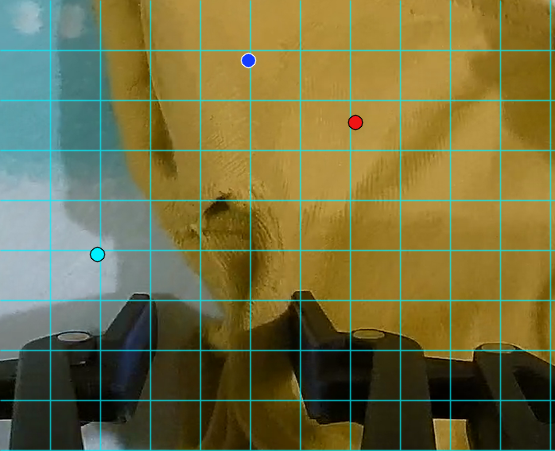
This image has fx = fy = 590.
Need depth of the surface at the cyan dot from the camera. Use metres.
0.172 metres from the camera.
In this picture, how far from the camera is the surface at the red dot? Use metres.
That's 0.193 metres.
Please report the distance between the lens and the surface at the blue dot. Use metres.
Its depth is about 0.185 metres.
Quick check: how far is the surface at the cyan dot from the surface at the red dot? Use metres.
roughly 0.092 metres
